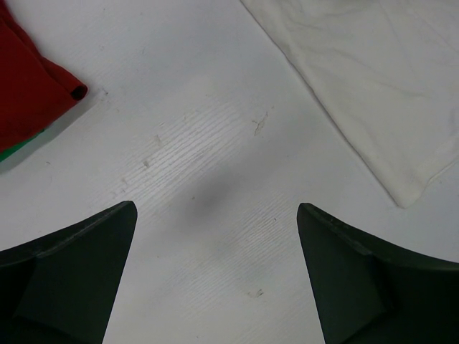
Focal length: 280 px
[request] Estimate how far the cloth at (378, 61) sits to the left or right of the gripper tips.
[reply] 17.4 centimetres to the right
